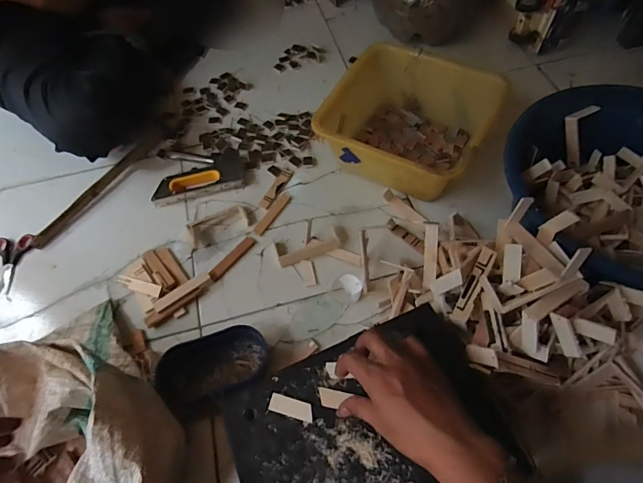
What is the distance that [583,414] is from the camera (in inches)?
22.28

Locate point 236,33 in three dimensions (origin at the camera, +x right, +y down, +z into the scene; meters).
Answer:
(-0.213, -0.522, 1.071)

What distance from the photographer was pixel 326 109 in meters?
0.731

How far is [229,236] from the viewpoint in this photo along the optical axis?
2.489 ft

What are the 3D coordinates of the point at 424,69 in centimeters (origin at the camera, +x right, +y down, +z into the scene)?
(18.9, -31.6, 78.8)

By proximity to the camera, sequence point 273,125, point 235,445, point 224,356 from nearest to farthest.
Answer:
point 235,445, point 224,356, point 273,125

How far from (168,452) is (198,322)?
0.210 m

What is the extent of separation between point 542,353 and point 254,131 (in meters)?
0.652

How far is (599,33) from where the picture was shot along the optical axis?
930 millimetres

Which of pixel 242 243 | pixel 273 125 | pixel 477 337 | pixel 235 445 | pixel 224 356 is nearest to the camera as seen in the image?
pixel 235 445

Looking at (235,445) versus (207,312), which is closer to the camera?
(235,445)

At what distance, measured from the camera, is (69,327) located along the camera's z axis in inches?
26.34

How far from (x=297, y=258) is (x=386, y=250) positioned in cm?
15.0

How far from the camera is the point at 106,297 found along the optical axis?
2.387ft

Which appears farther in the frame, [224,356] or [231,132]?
[231,132]

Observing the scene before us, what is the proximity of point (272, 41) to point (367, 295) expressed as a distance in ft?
2.289

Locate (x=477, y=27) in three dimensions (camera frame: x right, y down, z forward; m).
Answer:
(0.353, -0.484, 0.966)

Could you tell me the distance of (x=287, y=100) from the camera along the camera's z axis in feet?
2.971

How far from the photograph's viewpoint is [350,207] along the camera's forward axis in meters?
0.767

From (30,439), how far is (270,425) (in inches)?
11.33

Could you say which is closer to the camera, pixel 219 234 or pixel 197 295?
pixel 197 295

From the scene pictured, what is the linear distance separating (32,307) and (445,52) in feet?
3.255

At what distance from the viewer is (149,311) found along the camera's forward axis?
26.83 inches
